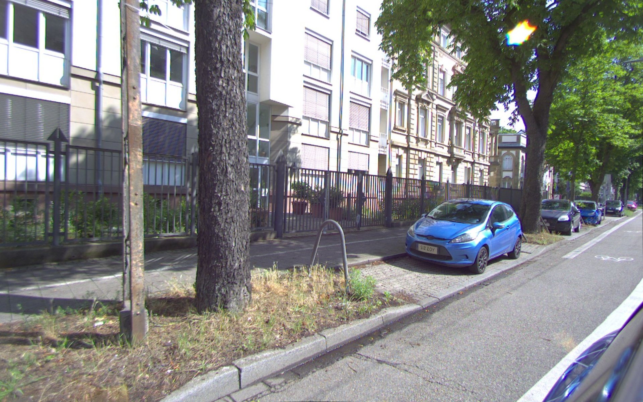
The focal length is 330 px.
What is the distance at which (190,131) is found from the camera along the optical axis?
13.2m

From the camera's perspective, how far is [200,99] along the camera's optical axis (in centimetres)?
346

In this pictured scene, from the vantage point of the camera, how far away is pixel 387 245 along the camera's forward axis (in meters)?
8.81

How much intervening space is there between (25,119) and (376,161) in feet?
57.4

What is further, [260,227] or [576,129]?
[576,129]

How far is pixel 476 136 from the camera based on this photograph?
1311 inches

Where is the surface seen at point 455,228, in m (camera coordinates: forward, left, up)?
(6.97, -2.89, -0.62)

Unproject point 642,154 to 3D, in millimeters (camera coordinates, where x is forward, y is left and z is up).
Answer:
(42919, -42060, 5255)

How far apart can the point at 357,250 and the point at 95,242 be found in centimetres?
542

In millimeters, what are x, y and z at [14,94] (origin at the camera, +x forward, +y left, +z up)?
(9806, 8929, 2903)

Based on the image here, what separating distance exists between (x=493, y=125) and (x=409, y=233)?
3426 cm

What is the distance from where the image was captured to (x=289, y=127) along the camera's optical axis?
16904 mm

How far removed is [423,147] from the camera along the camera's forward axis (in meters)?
25.7

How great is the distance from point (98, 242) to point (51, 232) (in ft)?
2.45

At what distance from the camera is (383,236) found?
1037 centimetres

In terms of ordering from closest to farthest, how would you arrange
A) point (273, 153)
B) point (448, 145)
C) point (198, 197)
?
1. point (198, 197)
2. point (273, 153)
3. point (448, 145)

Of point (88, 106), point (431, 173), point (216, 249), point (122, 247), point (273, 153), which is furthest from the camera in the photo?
point (431, 173)

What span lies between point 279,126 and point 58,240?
1197 centimetres

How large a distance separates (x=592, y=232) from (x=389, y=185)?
410 inches

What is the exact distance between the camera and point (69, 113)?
35.1 feet

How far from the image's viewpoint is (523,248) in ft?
28.4

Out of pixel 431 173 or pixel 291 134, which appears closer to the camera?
pixel 291 134
